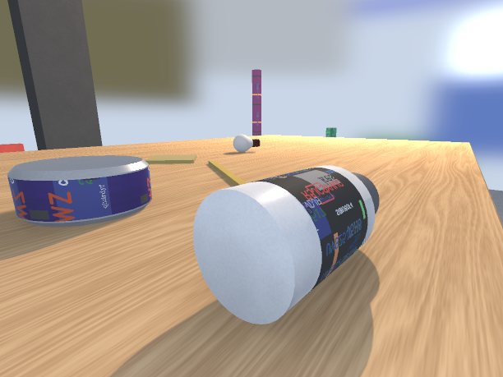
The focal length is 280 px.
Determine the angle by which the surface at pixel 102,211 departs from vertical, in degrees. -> Approx. 0 deg.
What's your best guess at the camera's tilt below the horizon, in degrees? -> Approx. 13 deg.
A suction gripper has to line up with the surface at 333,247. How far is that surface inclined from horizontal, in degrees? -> Approx. 85 deg.
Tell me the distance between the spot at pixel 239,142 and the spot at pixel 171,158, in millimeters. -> Approx. 166mm.
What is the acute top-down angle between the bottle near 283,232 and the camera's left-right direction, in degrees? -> Approx. 48 deg.
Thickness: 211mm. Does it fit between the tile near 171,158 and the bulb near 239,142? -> No.
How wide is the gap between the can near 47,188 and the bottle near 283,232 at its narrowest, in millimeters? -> Approx. 104mm.
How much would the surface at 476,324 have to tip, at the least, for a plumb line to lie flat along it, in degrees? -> Approx. 90 deg.
